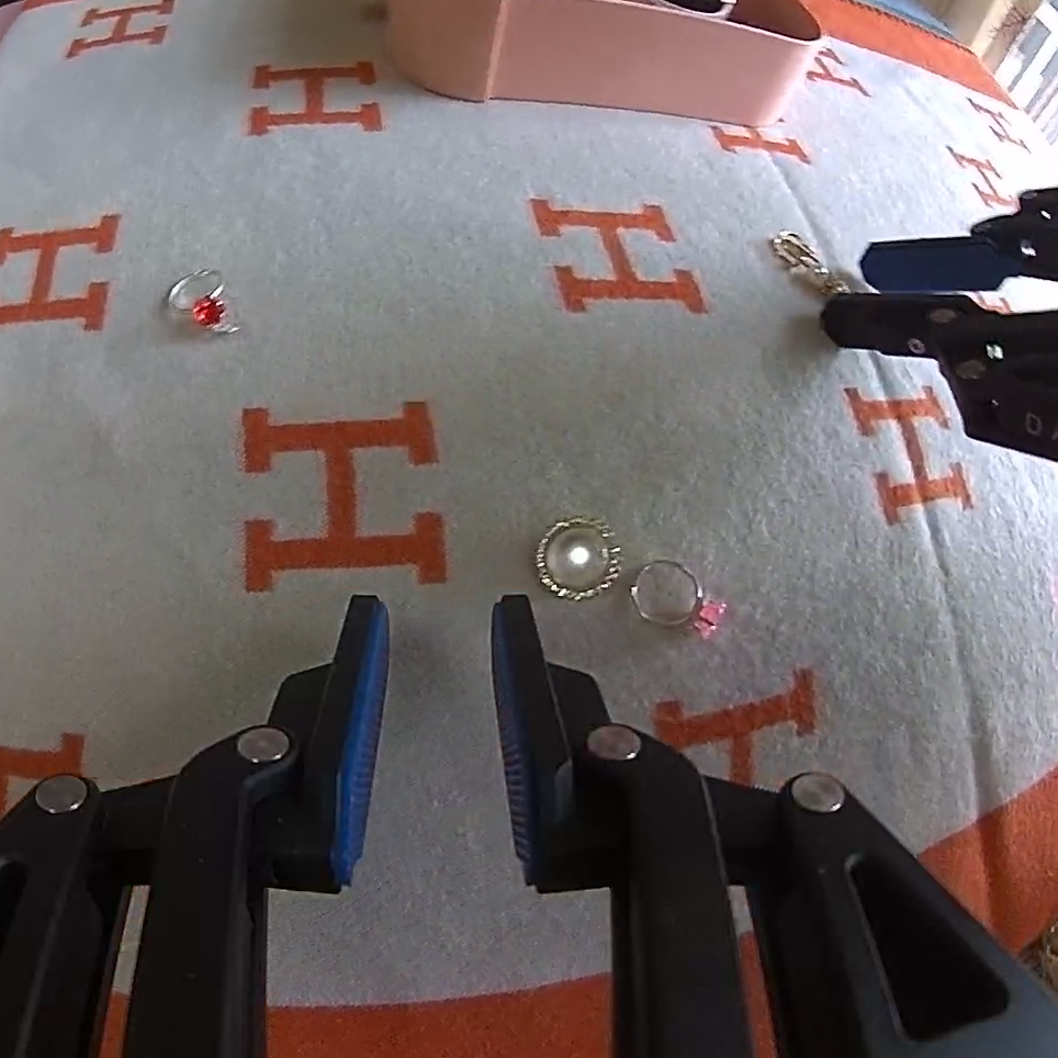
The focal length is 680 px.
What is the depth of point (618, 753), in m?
0.077
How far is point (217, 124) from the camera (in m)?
0.210
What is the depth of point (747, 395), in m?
0.180
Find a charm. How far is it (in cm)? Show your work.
Position in the image: (578, 551)
Edges: (578, 517), (578, 599)
Span in pixels = 599 - 517 = 82 px
Real span ≈ 2.0 cm
Distance from the camera = focal length * real span / span in pixels = 680 * 2.0 / 82 = 16.6 cm
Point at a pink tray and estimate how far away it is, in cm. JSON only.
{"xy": [474, 41], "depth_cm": 20.3}
